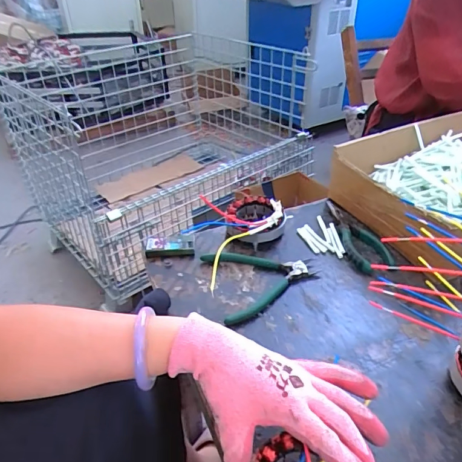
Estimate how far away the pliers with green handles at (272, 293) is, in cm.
52.8
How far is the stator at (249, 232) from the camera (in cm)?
59.3
